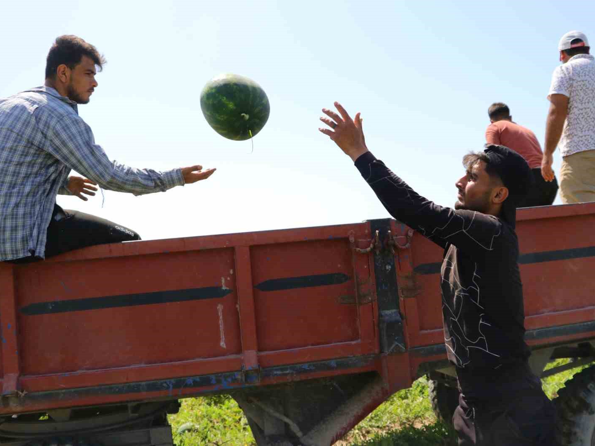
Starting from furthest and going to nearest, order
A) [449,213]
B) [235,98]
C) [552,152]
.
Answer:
1. [552,152]
2. [235,98]
3. [449,213]

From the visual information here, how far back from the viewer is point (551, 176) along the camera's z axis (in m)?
4.82

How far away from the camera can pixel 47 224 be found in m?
3.17

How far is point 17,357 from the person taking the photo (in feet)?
10.1

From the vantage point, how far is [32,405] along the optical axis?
3.09 meters

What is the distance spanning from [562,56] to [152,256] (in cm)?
399

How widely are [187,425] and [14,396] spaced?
3.04 metres

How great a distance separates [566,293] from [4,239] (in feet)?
11.3

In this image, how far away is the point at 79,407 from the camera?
10.7 ft

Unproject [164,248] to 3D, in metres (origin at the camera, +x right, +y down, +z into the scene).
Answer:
(-0.74, 0.14, 3.21)

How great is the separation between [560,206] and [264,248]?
1992 mm

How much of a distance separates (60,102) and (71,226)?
0.72 m

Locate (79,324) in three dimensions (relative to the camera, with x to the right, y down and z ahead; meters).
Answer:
(-1.19, 0.56, 3.15)

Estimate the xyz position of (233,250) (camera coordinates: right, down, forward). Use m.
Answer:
(-0.37, 0.16, 3.30)

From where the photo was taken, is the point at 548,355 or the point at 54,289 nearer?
the point at 54,289

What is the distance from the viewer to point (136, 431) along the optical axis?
3.47 meters

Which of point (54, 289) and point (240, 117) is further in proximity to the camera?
point (240, 117)

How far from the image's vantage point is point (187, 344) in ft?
10.7

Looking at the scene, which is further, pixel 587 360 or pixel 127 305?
pixel 587 360

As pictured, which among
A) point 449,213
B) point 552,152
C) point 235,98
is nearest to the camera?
point 449,213

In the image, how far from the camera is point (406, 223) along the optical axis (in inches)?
105

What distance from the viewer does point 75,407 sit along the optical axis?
3.23 meters

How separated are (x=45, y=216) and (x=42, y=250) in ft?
0.76
